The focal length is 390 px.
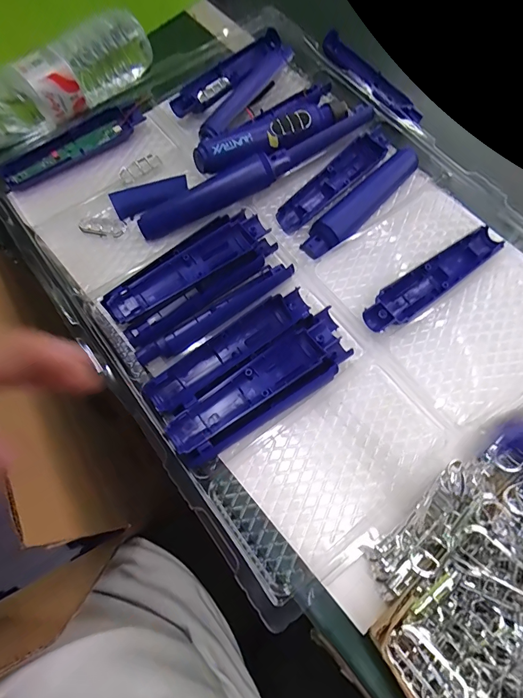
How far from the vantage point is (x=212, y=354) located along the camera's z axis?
0.362m

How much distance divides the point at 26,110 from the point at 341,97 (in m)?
0.341

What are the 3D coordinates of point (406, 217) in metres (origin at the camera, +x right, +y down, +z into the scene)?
(0.154, -0.139, 0.415)

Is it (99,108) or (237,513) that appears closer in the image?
(237,513)

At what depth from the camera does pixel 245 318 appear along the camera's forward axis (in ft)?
1.191

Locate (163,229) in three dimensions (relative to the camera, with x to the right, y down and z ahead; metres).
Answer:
(-0.103, -0.126, 0.412)

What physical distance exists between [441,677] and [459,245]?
358 millimetres

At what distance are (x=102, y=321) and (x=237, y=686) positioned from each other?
0.362 meters

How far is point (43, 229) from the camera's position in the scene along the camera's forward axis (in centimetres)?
40.3

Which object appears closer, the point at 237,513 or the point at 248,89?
the point at 237,513

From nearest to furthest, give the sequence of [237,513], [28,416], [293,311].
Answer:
[28,416]
[237,513]
[293,311]

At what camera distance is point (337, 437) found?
13.67 inches

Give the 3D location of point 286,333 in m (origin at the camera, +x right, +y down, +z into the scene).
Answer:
(0.023, -0.014, 0.349)

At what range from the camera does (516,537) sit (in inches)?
10.90

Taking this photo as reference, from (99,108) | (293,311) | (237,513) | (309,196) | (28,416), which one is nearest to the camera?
(28,416)

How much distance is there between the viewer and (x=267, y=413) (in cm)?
33.1

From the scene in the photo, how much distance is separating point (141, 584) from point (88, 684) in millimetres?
123

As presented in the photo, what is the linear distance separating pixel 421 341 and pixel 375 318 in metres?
0.051

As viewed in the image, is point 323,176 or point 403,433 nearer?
point 403,433

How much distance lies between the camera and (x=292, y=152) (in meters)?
0.416

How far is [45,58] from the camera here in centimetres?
40.7

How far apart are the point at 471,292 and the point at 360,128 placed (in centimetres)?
22.0

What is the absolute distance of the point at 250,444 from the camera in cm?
34.3
